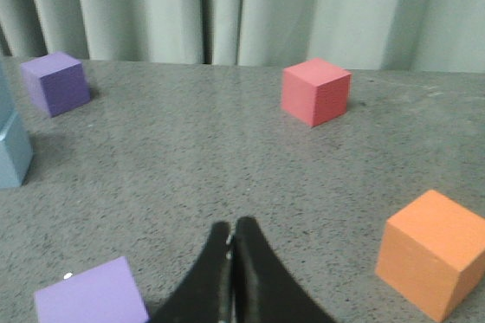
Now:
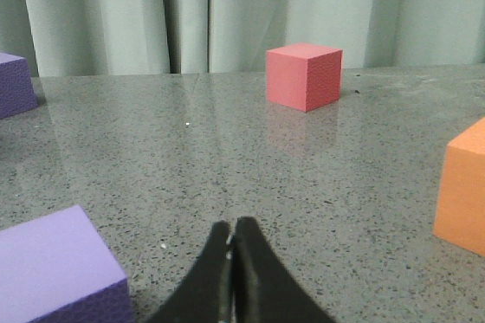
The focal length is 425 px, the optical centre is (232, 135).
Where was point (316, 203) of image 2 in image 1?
[297, 232]
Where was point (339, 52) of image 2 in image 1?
[348, 76]
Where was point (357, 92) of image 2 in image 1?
[363, 104]
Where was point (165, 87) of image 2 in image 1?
[197, 83]
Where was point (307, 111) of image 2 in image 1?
[313, 126]
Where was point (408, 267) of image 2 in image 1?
[347, 299]
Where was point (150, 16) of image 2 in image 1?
[186, 14]
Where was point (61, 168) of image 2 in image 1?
[110, 176]
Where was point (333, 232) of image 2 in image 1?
[303, 263]
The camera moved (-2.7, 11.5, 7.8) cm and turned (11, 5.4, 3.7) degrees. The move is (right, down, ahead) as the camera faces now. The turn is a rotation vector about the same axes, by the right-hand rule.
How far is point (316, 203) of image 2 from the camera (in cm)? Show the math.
In image 1: (297, 232)
Lens distortion: small
With the camera's turn undone = (297, 232) rotated by (-11, -5.4, -3.7) degrees = (268, 318)
Shift in y = 318 − 203 = 115 px
Pixels from centre = 318 − 135 = 183 px
Depth = (focal length × move down − pixels from centre × move ahead) ÷ shift = (425 × 11.5 − 183 × 7.8) ÷ 115 = (4887.5 − 1427.4) ÷ 115 = 3460.1 ÷ 115 = 30.1 cm
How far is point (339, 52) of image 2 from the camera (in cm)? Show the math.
In image 1: (348, 76)
Lens distortion: small
With the camera's turn undone = (348, 76) rotated by (-11, -5.4, -3.7) degrees = (304, 152)
Shift in y = 152 − 52 = 100 px
Pixels from centre = 152 − 135 = 17 px
Depth = (focal length × move down − pixels from centre × move ahead) ÷ shift = (425 × 11.5 − 17 × 7.8) ÷ 100 = (4887.5 − 132.6) ÷ 100 = 4754.9 ÷ 100 = 47.5 cm
